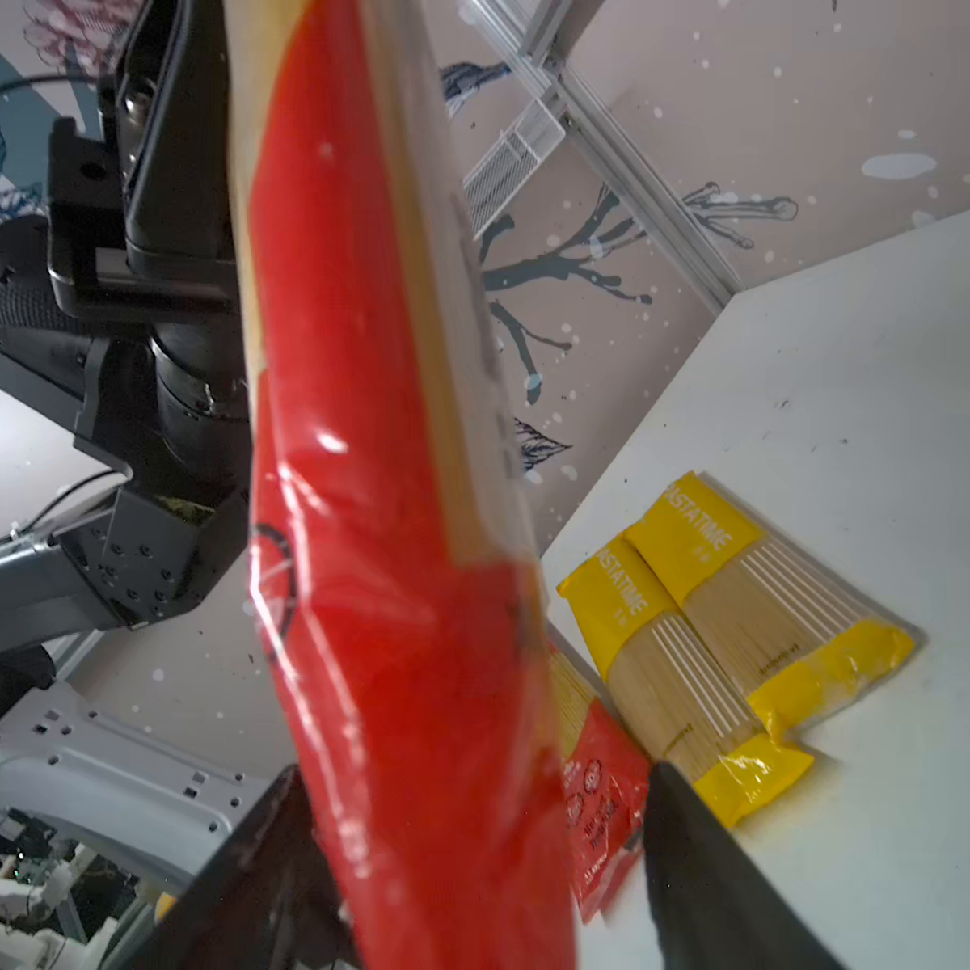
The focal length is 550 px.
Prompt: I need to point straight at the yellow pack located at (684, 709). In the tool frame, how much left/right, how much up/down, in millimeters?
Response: 135 mm right, then 195 mm down

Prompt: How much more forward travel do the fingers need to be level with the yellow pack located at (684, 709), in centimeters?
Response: About 18.7 cm

